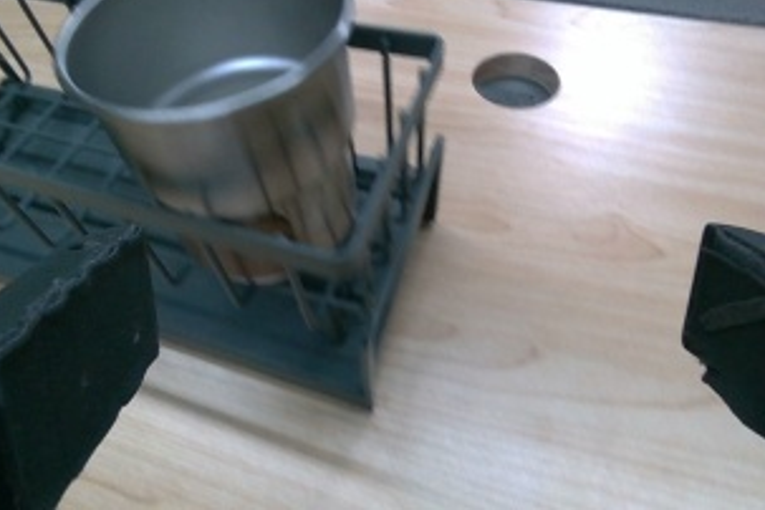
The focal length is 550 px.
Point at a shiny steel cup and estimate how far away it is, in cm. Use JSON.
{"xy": [200, 51], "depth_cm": 18.5}
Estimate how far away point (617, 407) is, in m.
0.204
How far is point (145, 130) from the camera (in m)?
0.126
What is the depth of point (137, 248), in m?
0.080
